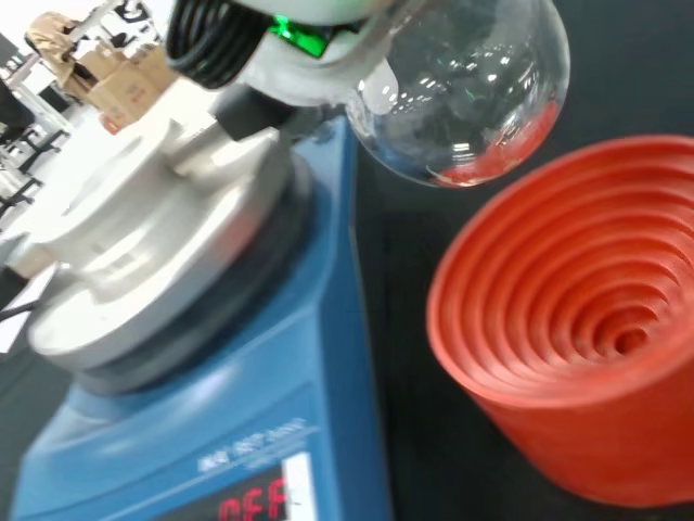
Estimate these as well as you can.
Q1. Q: distance between the surface at 294,418 and the surface at 161,314 (metres)? Just the number.
A1. 0.068

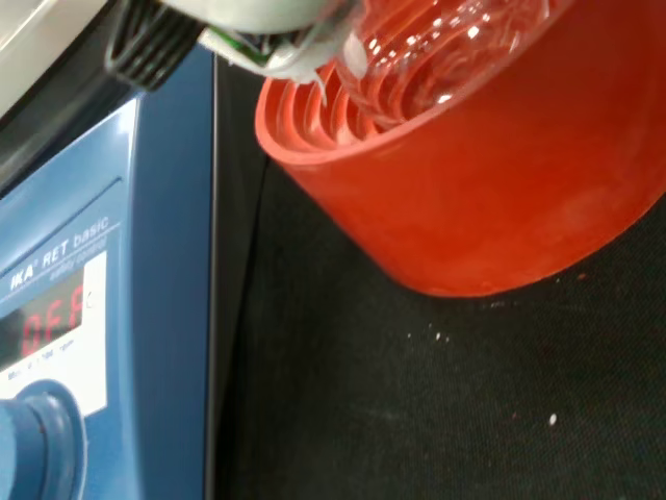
Q2. Q: distance between the surface at 188,158 and the surface at 110,418 (metres)? Just the number.
A2. 0.079

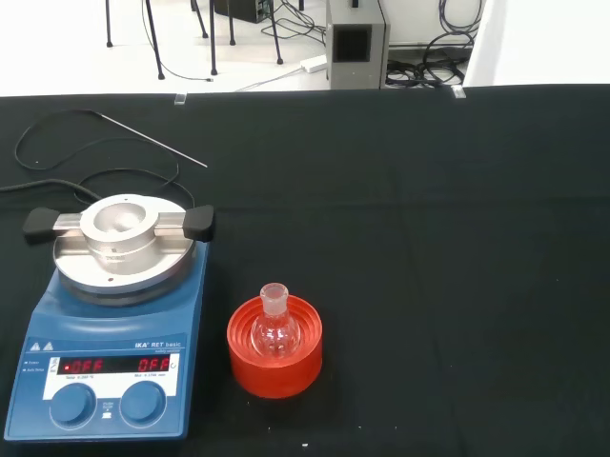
Q3. Q: distance between the surface at 13,88 and the surface at 363,217 (metres)? Just the number.
A3. 2.313

